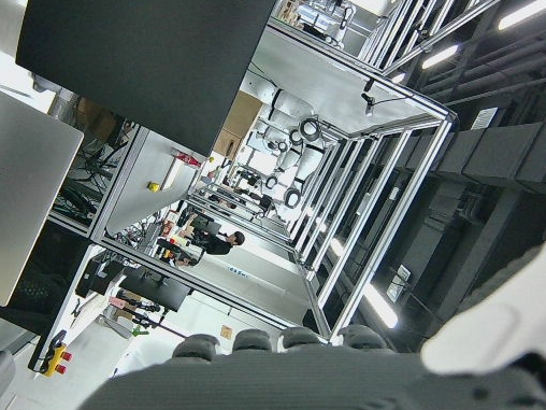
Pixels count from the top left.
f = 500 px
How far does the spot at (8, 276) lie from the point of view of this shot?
Estimated at 0.794 m.

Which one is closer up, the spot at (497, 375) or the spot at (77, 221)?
The spot at (497, 375) sits closer.

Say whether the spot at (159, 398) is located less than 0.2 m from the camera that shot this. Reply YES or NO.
YES

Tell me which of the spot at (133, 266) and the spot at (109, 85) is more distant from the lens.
The spot at (133, 266) is more distant.

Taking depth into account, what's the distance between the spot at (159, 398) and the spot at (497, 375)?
Somewhere around 0.063 m.

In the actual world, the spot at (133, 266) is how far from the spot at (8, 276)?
It's about 1.873 m.

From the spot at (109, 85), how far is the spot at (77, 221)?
It's about 1.643 m.

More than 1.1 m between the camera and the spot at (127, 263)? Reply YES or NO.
YES

